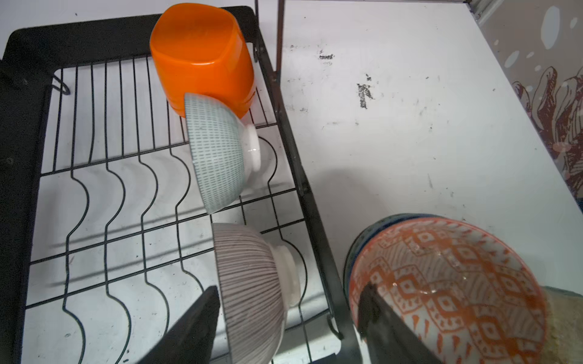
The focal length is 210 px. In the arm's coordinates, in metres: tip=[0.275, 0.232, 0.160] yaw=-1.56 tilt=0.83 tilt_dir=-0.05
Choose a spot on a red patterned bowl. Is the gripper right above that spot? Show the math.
Red patterned bowl: pixel (448, 277)
Going straight down, the gripper lands at: (283, 283)
Offset right in the picture ≈ 0.145 m
Offset up in the picture ≈ 0.000 m
Picture right, in the arm's axes = (cos(yaw), sin(yaw)) = (cos(-1.56), sin(-1.56)) = (0.011, -1.000)
Picture up, in the arm's axes = (-sin(yaw), cos(yaw)) = (1.000, 0.011)
Move = offset right × picture right + offset up × picture up = 0.145 × (0.011, -1.000) + 0.000 × (1.000, 0.011) = (0.002, -0.145) m
Goal = tip + move = (0.275, 0.232) + (0.002, -0.145) = (0.277, 0.087) m
Distance to move = √(0.002² + (-0.145)²) = 0.145 m
Lined up (within 0.02 m)? 0.145 ≥ 0.02, so no
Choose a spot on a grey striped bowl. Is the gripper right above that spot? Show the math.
Grey striped bowl: pixel (249, 293)
Going straight down, the gripper lands at: (283, 283)
Offset right in the picture ≈ -0.022 m
Offset up in the picture ≈ -0.004 m
Picture right, in the arm's axes = (cos(yaw), sin(yaw)) = (cos(-1.56), sin(-1.56)) = (0.011, -1.000)
Picture up, in the arm's axes = (-sin(yaw), cos(yaw)) = (1.000, 0.011)
Move = offset right × picture right + offset up × picture up = -0.022 × (0.011, -1.000) + (-0.004) × (1.000, 0.011) = (-0.004, 0.022) m
Goal = tip + move = (0.275, 0.232) + (-0.004, 0.022) = (0.271, 0.254) m
Distance to move = √((-0.004)² + 0.022²) = 0.022 m
Lined up (within 0.02 m)? 0.022 ≥ 0.02, so no
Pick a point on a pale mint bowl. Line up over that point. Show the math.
Pale mint bowl: pixel (214, 151)
Going straight down, the gripper lands at: (283, 283)
Offset right in the picture ≈ -0.056 m
Offset up in the picture ≈ 0.092 m
Picture right, in the arm's axes = (cos(yaw), sin(yaw)) = (cos(-1.56), sin(-1.56)) = (0.011, -1.000)
Picture up, in the arm's axes = (-sin(yaw), cos(yaw)) = (1.000, 0.011)
Move = offset right × picture right + offset up × picture up = -0.056 × (0.011, -1.000) + 0.092 × (1.000, 0.011) = (0.091, 0.057) m
Goal = tip + move = (0.275, 0.232) + (0.091, 0.057) = (0.366, 0.289) m
Distance to move = √(0.091² + 0.057²) = 0.107 m
Lined up before the move (within 0.02 m)? 0.107 ≥ 0.02, so no
